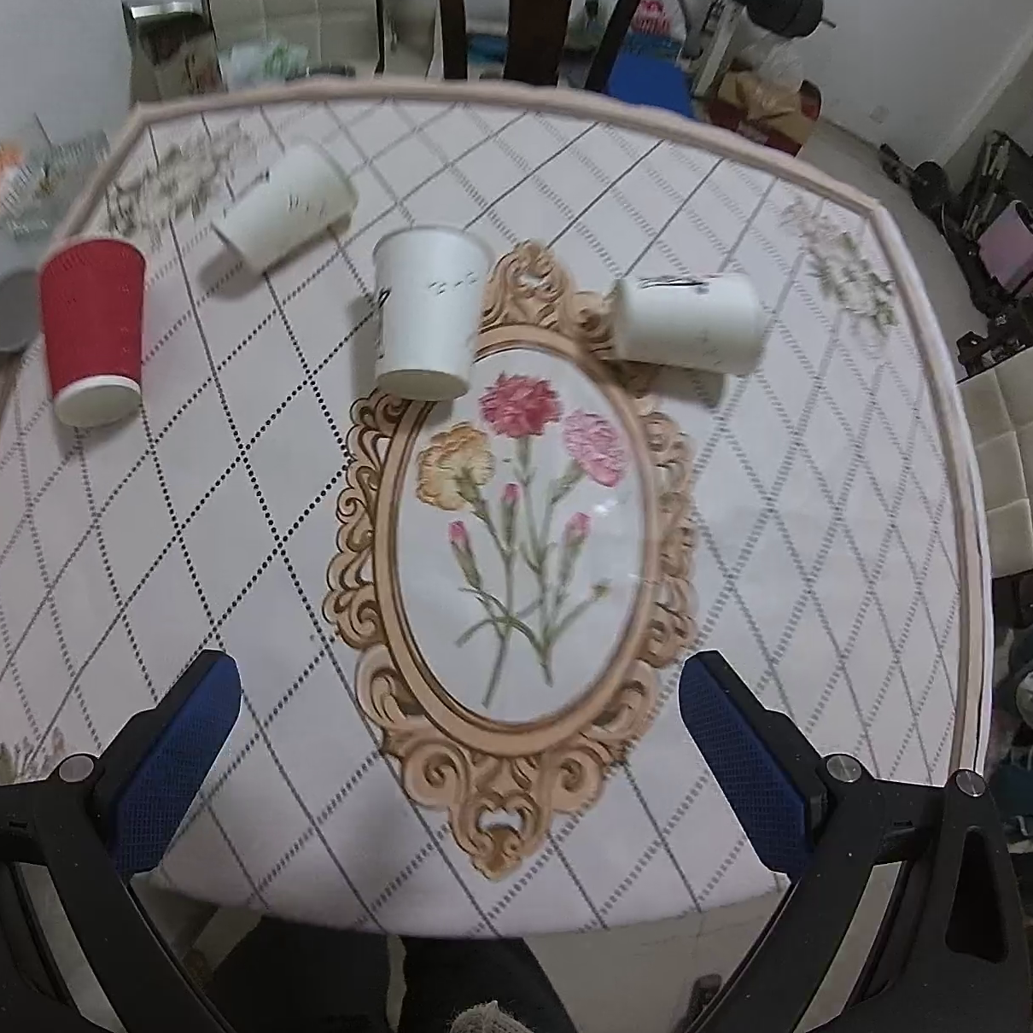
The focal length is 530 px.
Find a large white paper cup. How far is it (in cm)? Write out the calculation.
Pixel: (432, 272)
Edge pixels: (378, 313), (480, 313)
Size in pixels = 480 - 378 = 102 px
Actual size ≈ 5.7 cm
Depth = focal length * actual size / size in pixels = 530 * 5.7 / 102 = 29.6 cm
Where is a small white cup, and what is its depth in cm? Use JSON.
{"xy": [708, 323], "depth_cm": 28.3}
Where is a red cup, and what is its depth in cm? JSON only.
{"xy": [90, 277], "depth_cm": 25.7}
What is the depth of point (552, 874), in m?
0.252
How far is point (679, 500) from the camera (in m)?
0.313
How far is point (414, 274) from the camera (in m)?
0.273
